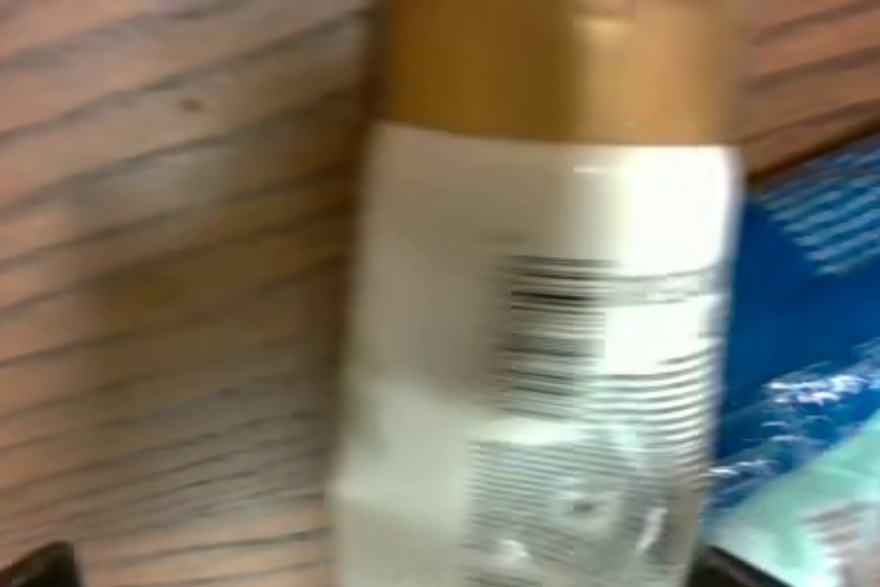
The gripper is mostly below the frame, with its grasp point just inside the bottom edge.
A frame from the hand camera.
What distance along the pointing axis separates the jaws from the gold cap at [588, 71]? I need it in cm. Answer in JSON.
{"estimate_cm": 2.5}

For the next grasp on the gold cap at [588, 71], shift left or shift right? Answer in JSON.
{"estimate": "right"}

